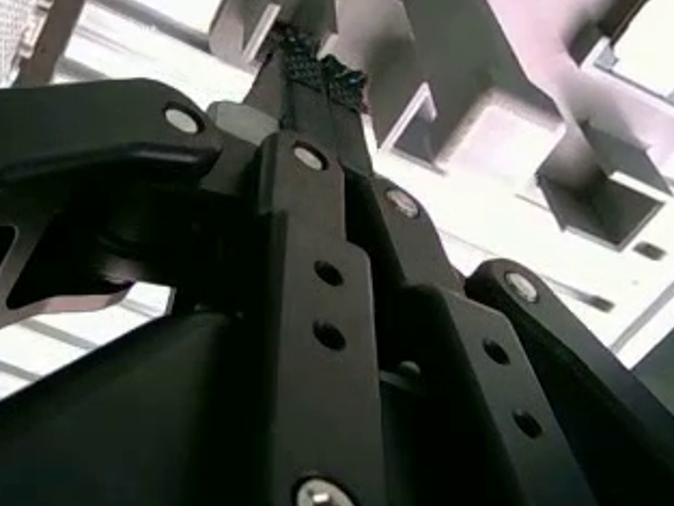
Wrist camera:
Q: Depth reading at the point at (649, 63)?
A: 366 mm
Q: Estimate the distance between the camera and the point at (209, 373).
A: 82 mm
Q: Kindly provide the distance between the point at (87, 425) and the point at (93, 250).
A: 40 mm
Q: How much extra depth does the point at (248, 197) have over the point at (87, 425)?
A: 42 mm
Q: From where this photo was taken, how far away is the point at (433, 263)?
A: 118 mm
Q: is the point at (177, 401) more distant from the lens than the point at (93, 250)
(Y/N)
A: N
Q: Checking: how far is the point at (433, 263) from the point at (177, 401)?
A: 50 mm
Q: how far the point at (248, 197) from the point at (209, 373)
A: 35 mm
